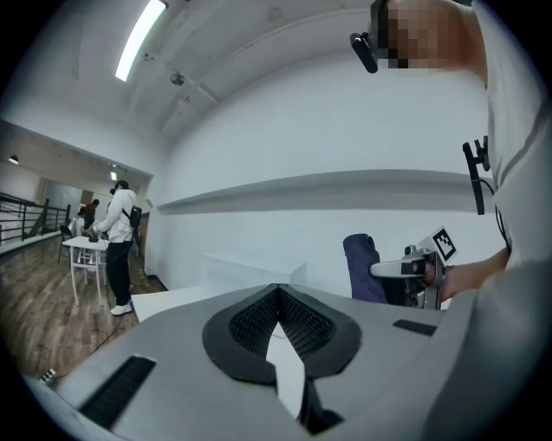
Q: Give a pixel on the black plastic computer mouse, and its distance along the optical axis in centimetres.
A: I can't find the black plastic computer mouse in this picture.
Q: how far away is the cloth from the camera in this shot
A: 19.4 centimetres
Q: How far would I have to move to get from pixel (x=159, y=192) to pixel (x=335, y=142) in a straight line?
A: 306.1 centimetres
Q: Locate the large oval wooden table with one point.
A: No large oval wooden table in view, so I can't say.
